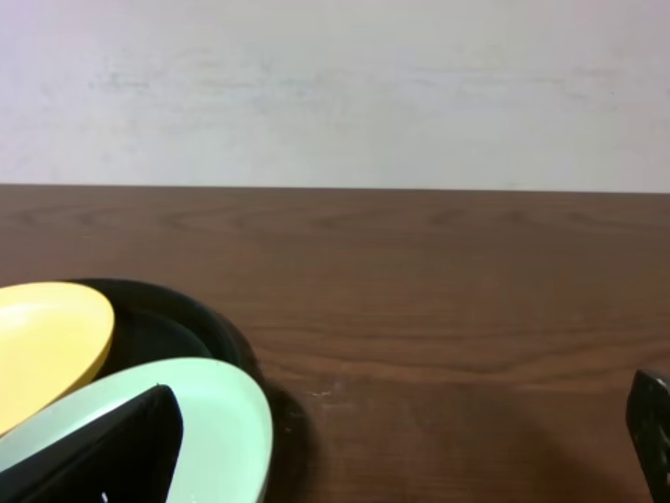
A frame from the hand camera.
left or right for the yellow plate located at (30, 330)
Left.
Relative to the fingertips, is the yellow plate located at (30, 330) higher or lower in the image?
Higher.
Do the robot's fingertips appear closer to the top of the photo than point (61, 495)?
Yes.
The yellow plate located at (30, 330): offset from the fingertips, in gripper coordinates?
29.7 cm left, 14.1 cm down and 23.2 cm forward.
